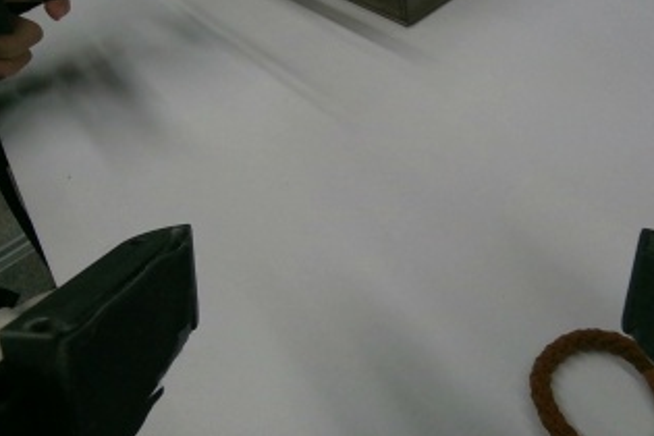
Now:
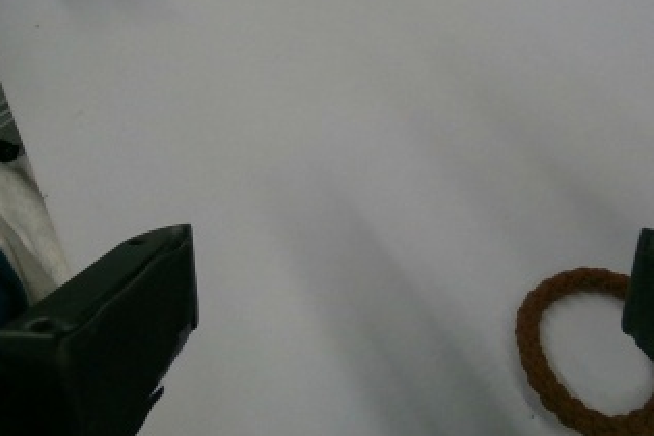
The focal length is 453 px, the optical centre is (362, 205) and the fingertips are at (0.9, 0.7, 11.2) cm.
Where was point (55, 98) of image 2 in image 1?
[84, 234]
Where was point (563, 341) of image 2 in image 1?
[576, 399]
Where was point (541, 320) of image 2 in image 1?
[551, 381]
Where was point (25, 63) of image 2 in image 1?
[57, 207]
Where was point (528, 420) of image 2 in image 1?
out of view
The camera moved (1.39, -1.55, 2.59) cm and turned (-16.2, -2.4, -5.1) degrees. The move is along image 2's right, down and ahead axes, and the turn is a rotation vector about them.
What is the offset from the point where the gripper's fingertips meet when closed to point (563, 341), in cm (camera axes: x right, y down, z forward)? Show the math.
In image 1: (576, 399)
Lens distortion: small
Corrected for the turn = (576, 399) rotated by (16.2, 2.4, 5.1) degrees = (570, 280)
Parallax in y = 280 − 341 = -61 px
Pixels from centre = 280 − 205 = 75 px
Depth = (focal length × move down − pixels from centre × move ahead) ÷ parallax = (453 × (-1.55) − 75 × 2.59) ÷ (-61) = (-702.15 − 194.25) ÷ (-61) = -896.4 ÷ (-61) = 14.7 cm
Right of the camera = (x − centre x) × depth ÷ focal length = (563 − 362) × 14.7 ÷ 453 = 6.5 cm
Down from the camera = (y − centre y) × depth ÷ focal length = (341 − 205) × 14.7 ÷ 453 = 4.4 cm
From the fingertips = (right, down, depth) − fingertips = (6.5, 4.4, 14.7) − (0.9, 0.7, 11.2) = (5.6, 3.7, 3.5) cm
Would the fingertips close on that exact spot? no
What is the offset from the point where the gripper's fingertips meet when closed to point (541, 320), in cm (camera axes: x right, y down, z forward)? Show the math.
In image 1: (551, 381)
Lens distortion: small
Corrected for the turn = (551, 381) rotated by (16.2, 2.4, 5.1) degrees = (549, 262)
Parallax in y = 262 − 320 = -58 px
Pixels from centre = 262 − 205 = 57 px
Depth = (focal length × move down − pixels from centre × move ahead) ÷ parallax = (453 × (-1.55) − 57 × 2.59) ÷ (-58) = (-702.15 − 147.63) ÷ (-58) = -849.78 ÷ (-58) = 14.7 cm
Right of the camera = (x − centre x) × depth ÷ focal length = (541 − 362) × 14.7 ÷ 453 = 5.8 cm
Down from the camera = (y − centre y) × depth ÷ focal length = (320 − 205) × 14.7 ÷ 453 = 3.7 cm
From the fingertips = (right, down, depth) − fingertips = (5.8, 3.7, 14.7) − (0.9, 0.7, 11.2) = (4.9, 3.0, 3.5) cm
Would the fingertips close on that exact spot? no
